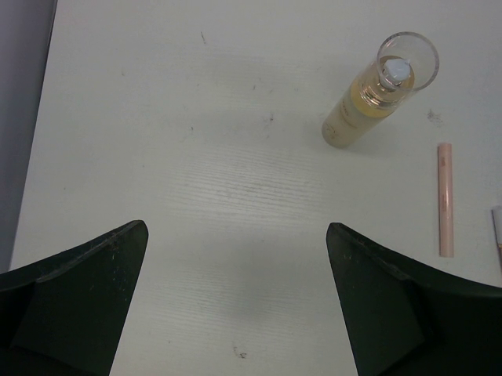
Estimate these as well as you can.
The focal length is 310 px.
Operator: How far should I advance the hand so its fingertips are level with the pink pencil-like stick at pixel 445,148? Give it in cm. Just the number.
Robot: 18.2
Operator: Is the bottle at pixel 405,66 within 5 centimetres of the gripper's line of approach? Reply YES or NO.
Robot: NO.
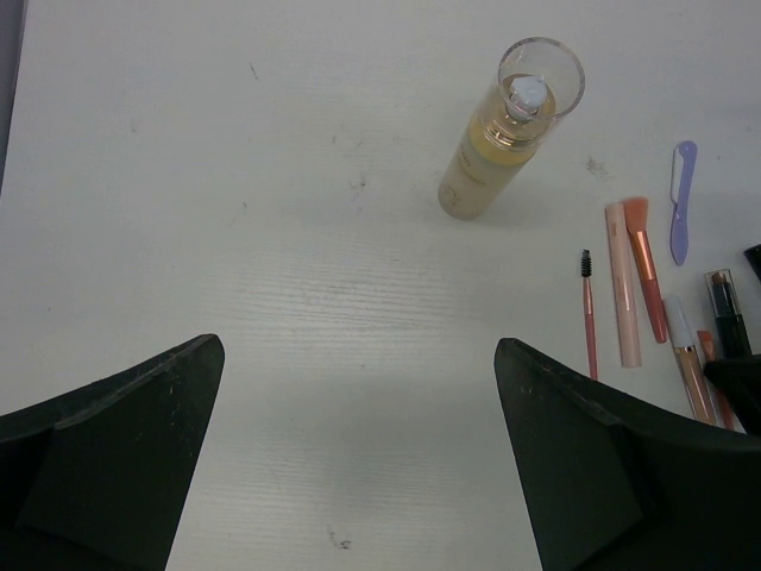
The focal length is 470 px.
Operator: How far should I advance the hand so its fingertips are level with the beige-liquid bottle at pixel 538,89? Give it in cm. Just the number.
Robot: 13.2
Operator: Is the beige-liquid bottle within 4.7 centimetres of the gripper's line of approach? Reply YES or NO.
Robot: NO.
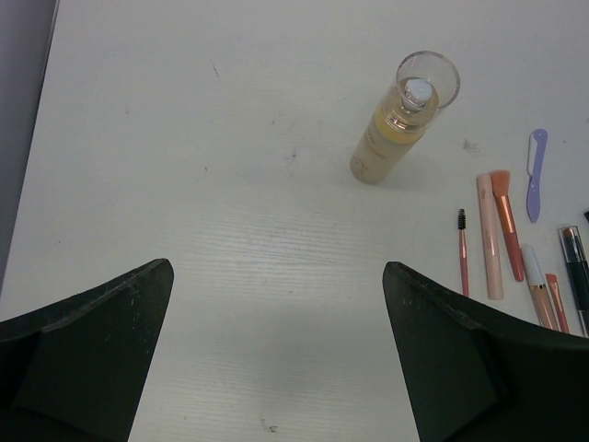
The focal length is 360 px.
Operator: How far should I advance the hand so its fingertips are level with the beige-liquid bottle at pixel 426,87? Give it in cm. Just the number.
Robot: 13.5
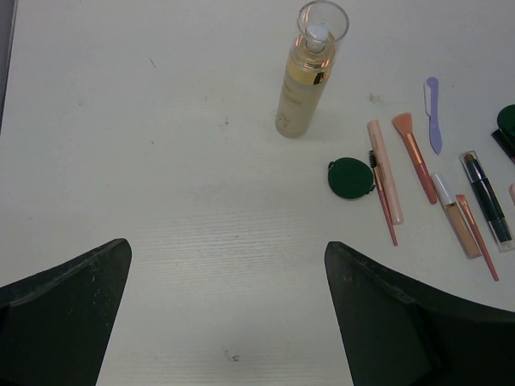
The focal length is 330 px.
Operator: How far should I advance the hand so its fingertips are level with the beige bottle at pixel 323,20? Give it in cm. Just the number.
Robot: 20.0
